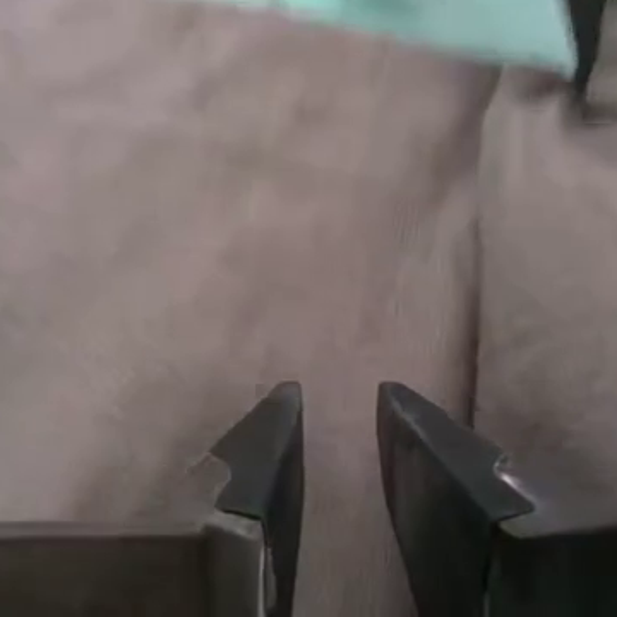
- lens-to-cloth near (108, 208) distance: 0.172 metres
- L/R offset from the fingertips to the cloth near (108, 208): 0.066 metres to the left
